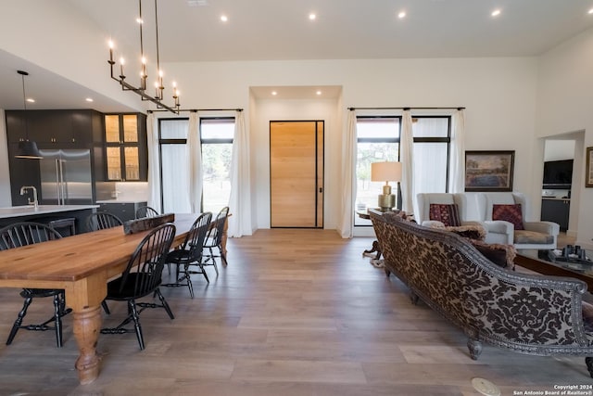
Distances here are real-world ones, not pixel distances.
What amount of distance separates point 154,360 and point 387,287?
2.38 m

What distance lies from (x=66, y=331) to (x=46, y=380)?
0.59m

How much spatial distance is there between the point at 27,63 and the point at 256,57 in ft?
11.6

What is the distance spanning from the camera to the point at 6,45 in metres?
2.70

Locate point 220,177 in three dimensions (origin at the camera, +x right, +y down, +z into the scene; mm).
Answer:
(-1845, -498, 5500)

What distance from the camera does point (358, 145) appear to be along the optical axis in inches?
209

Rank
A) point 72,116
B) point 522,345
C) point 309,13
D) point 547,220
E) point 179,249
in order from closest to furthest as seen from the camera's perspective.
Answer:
point 522,345 < point 179,249 < point 309,13 < point 72,116 < point 547,220

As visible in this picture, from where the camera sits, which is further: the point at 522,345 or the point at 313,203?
the point at 313,203

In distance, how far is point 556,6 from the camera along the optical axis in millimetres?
3543

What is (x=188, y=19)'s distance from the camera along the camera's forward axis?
3.78 m

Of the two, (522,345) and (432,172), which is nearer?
(522,345)

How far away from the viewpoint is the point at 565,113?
4.44 m

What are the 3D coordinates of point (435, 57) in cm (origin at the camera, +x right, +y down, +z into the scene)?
(301, -304, 485)

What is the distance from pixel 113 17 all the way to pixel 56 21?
2.63 ft

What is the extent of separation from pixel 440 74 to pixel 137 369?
6678mm

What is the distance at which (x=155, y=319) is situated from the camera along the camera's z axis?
6.85 feet

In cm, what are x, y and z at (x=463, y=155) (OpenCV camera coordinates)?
(365, -93, 491)

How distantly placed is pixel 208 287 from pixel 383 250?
2.21m

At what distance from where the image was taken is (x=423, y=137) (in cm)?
510

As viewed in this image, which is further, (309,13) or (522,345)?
(309,13)

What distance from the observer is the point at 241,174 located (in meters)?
5.14

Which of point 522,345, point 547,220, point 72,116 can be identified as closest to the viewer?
point 522,345

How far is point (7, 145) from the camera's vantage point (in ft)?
15.5
